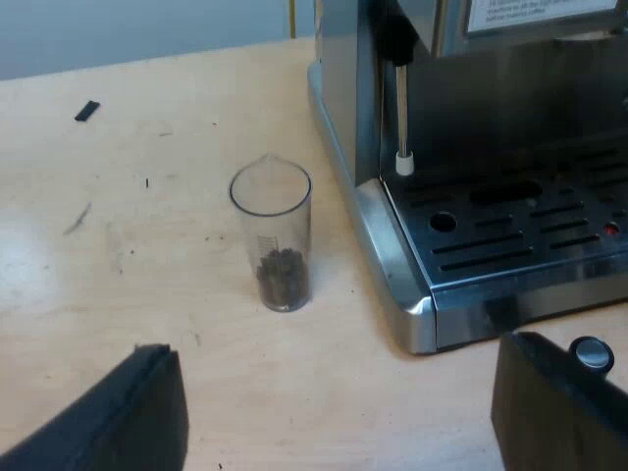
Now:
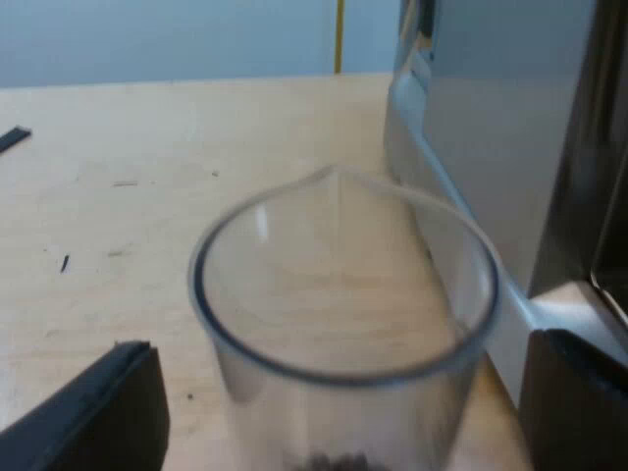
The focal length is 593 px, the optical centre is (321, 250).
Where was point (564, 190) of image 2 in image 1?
[360, 144]
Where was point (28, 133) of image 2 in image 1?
[99, 104]
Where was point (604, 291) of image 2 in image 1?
[384, 182]
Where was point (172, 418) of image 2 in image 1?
[215, 247]
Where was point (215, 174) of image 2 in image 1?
[215, 123]
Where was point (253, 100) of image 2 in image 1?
[230, 67]
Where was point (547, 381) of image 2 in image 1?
on the gripper
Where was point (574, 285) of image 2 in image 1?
[372, 180]
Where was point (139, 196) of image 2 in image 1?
[175, 141]
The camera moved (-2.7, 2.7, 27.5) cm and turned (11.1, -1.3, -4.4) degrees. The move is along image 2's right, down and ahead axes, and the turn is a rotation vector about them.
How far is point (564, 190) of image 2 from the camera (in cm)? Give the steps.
Match in image 1: (360, 144)
Lens distortion: small
With the camera's turn undone = (360, 144) rotated by (-11.1, 1.3, 4.4) degrees = (376, 264)
Parallax in x = 376 − 564 = -188 px
Pixels from centre = 376 − 321 = 55 px
Depth = (focal length × move right − pixels from centre × move ahead) ÷ parallax = (593 × (-2.7) − 55 × 27.5) ÷ (-188) = (-1601.1 − 1512.5) ÷ (-188) = -3113.6 ÷ (-188) = 16.6 cm
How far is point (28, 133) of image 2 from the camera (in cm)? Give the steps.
Match in image 1: (99, 104)
Lens distortion: small
With the camera's turn undone = (99, 104) rotated by (-11.1, 1.3, 4.4) degrees = (128, 207)
Parallax in x = 128 − 28 = 100 px
Pixels from centre = 128 − 321 = -193 px
Depth = (focal length × move right − pixels from centre × move ahead) ÷ parallax = (593 × (-2.7) − (-193) × 27.5) ÷ 100 = (-1601.1 − (-5307.5)) ÷ 100 = 3706.4 ÷ 100 = 37.1 cm
